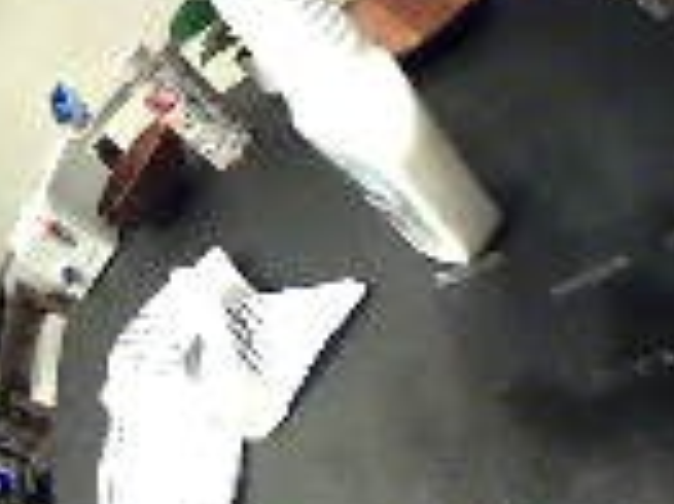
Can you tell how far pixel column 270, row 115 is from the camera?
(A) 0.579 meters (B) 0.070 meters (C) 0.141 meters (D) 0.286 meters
A
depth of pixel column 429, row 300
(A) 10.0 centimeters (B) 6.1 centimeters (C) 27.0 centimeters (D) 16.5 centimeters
C
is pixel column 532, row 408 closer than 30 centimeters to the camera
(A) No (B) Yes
B
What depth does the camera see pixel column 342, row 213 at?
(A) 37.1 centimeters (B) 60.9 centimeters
A
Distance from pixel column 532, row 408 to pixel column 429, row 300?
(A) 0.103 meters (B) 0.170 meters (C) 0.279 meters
A
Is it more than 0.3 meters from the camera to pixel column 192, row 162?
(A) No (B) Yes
B
